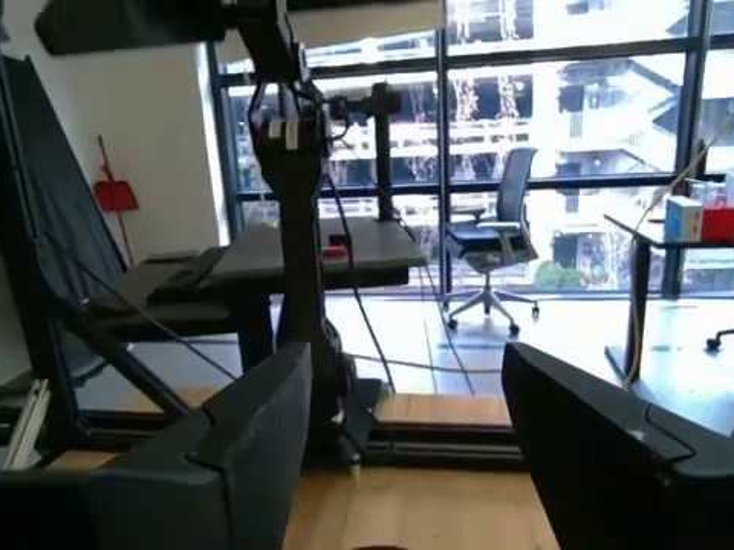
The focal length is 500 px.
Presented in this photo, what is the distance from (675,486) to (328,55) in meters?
3.867

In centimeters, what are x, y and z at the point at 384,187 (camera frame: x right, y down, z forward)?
(5.4, -26.5, 149.7)

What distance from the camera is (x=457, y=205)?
3673 mm

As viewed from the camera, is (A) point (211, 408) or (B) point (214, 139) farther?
(B) point (214, 139)

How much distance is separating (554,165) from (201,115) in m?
2.551

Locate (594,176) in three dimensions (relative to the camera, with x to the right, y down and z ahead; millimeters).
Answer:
(1625, -705, 3522)

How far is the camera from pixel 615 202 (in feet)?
11.463

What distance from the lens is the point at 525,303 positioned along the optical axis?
11.736 feet

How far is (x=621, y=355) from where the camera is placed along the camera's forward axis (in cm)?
272.9

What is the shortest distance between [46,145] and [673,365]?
3707 millimetres

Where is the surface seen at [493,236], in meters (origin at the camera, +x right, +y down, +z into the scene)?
(0.795, -0.246, 3.117)

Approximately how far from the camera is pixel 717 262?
10.958 ft

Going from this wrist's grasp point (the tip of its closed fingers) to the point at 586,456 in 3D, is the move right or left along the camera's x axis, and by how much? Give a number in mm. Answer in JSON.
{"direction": "right", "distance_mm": 22}

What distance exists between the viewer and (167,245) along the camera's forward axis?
3.762 meters

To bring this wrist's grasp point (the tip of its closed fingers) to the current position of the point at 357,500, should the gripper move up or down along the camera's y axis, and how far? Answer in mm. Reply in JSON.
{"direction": "down", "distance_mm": 237}

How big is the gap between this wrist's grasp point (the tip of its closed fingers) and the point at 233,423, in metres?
0.051

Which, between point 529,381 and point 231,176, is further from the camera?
point 231,176

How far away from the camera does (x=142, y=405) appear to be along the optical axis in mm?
772

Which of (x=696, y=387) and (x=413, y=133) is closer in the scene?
(x=696, y=387)

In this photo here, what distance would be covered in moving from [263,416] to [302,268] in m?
0.499

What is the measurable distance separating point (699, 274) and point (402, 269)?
3209 millimetres

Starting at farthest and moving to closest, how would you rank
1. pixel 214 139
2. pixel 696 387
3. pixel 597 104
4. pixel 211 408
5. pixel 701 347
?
1. pixel 214 139
2. pixel 597 104
3. pixel 701 347
4. pixel 696 387
5. pixel 211 408

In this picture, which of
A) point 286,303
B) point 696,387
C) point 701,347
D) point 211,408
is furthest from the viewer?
point 701,347

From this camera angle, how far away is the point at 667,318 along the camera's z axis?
10.373 feet

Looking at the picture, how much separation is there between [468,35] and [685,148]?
1679 mm

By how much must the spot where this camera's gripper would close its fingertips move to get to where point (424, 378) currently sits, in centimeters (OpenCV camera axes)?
(29.6, 53.2, 253.4)

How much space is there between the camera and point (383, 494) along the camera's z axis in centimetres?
56.4
